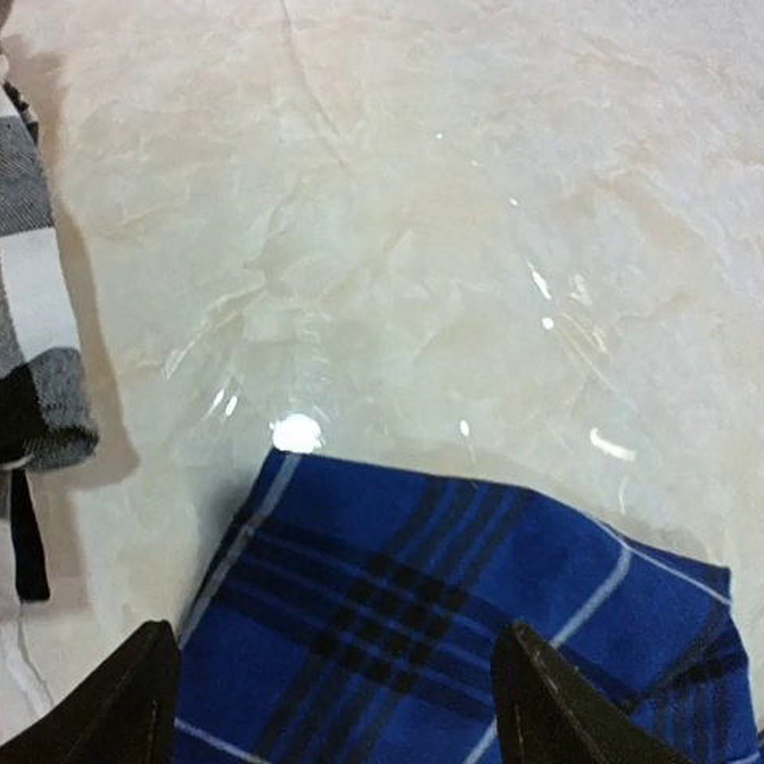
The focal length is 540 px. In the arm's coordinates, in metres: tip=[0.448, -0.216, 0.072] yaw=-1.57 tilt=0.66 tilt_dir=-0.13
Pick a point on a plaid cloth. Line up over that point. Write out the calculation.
Plaid cloth: at (363, 588)
Where the gripper would land: (314, 593)
Error right in the picture ≈ 0.015 m
Error up in the picture ≈ 0.002 m
Picture right, in the arm's axes = (cos(yaw), sin(yaw)) = (cos(-1.57), sin(-1.57)) = (0.001, -1.000)
Picture up, in the arm's axes = (-sin(yaw), cos(yaw)) = (1.000, 0.001)
Move = error right × picture right + error up × picture up = 0.015 × (0.001, -1.000) + 0.002 × (1.000, 0.001) = (0.002, -0.015) m
Goal = tip + move = (0.448, -0.216) + (0.002, -0.015) = (0.450, -0.231) m
Length of the move = √(0.002² + (-0.015)²) = 0.015 m
Lined up already (within 0.02 m)? 0.015 < 0.02, so yes
